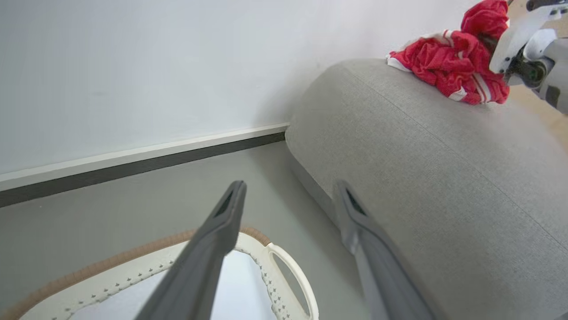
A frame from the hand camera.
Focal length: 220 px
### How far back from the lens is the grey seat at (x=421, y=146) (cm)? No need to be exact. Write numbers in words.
thirty-three centimetres

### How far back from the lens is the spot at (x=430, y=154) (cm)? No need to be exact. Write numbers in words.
thirty-three centimetres

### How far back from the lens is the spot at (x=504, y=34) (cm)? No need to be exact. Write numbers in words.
thirty centimetres

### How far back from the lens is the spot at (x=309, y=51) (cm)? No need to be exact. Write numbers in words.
fifty-four centimetres

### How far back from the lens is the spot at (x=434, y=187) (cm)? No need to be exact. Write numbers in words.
thirty-two centimetres

